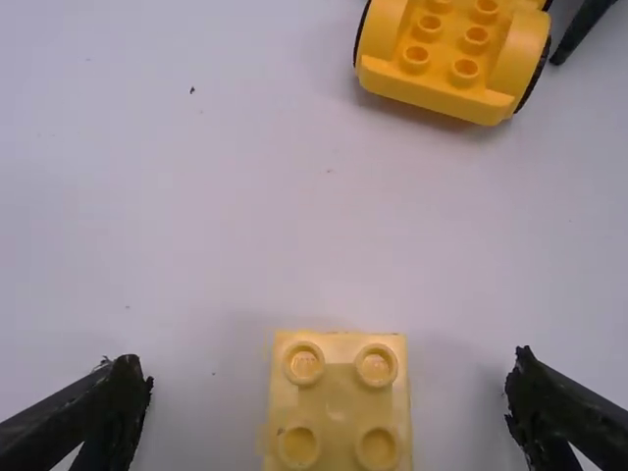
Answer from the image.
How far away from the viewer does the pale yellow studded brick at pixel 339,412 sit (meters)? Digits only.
0.08
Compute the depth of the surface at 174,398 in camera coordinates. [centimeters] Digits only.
10
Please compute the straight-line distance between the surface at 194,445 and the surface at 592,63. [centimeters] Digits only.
20
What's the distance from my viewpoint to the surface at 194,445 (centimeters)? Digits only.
10
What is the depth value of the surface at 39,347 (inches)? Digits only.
4
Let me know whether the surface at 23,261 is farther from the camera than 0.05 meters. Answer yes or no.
Yes.
